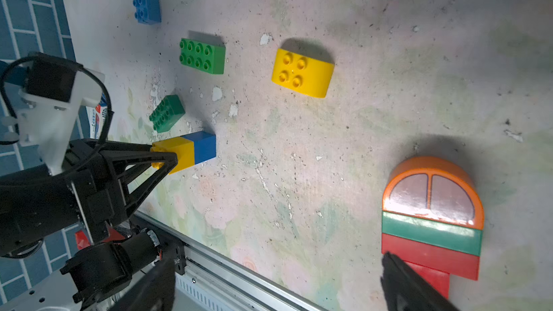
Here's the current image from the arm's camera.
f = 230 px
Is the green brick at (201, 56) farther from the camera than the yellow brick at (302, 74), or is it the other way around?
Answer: green brick
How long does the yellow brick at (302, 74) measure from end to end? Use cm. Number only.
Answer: 5.8
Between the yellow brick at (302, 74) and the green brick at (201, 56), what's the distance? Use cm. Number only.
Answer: 14.3
